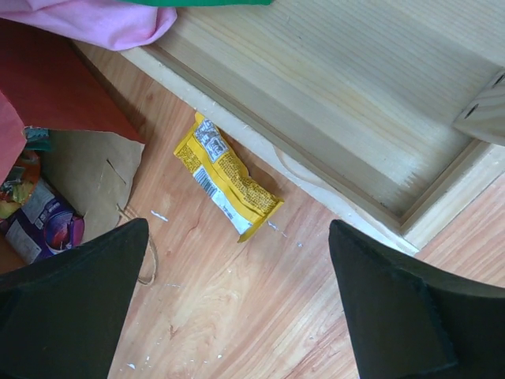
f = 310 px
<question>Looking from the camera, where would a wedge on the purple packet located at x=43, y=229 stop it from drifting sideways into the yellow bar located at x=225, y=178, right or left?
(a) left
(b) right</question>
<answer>b</answer>
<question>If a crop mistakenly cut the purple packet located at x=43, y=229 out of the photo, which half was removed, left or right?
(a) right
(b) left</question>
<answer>b</answer>
